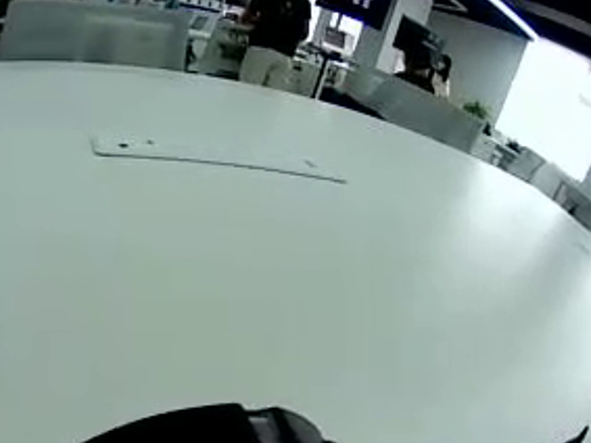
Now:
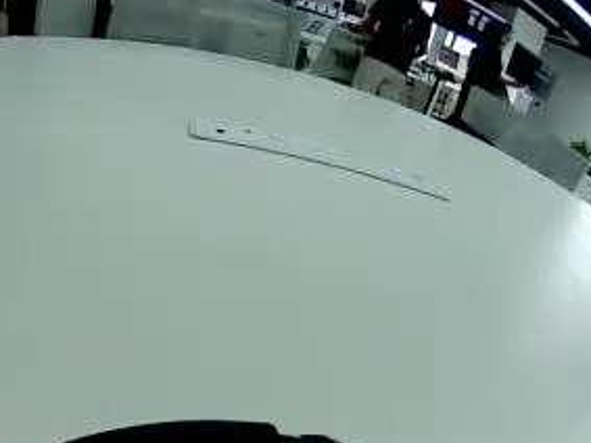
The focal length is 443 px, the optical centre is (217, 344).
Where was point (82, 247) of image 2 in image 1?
[19, 277]
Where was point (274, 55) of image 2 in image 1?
[162, 58]
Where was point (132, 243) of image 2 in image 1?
[64, 267]
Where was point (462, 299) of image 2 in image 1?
[374, 274]
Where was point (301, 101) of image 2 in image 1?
[196, 104]
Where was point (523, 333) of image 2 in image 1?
[435, 296]
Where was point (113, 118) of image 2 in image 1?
[21, 144]
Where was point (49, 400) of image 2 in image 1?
[22, 426]
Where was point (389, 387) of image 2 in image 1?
[321, 364]
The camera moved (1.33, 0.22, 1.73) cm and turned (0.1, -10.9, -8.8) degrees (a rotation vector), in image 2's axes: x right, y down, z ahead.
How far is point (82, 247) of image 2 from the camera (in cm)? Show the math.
In image 1: (19, 277)
Lens distortion: too large to triangulate
Depth by eye ≈ 22.2 cm
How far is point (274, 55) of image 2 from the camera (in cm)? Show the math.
In image 1: (162, 58)
Lens distortion: too large to triangulate
Depth by eye ≈ 85.1 cm
